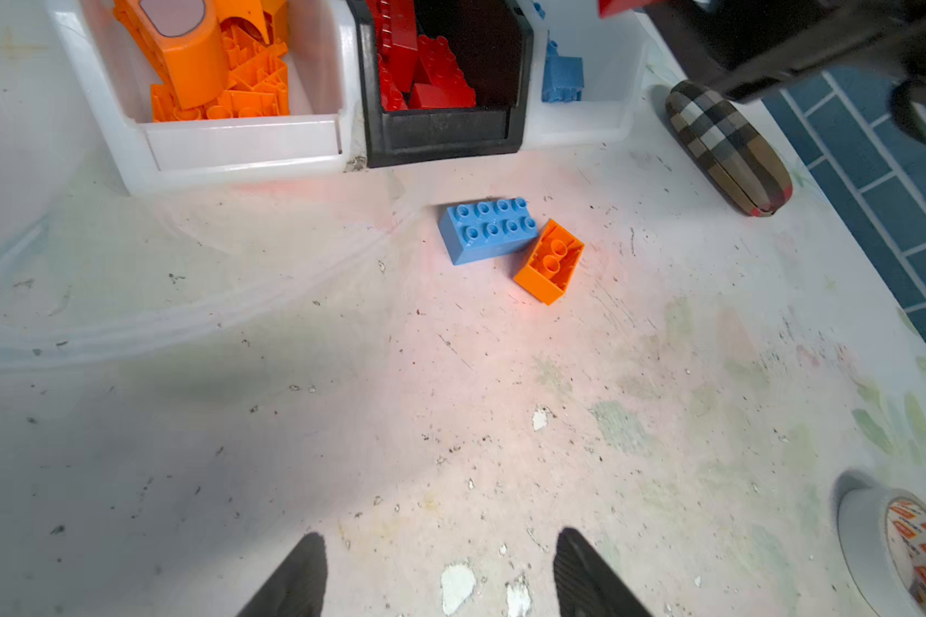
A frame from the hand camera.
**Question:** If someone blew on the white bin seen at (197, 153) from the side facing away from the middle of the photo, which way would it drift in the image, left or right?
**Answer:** right

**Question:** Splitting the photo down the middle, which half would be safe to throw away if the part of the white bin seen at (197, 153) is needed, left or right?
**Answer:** right

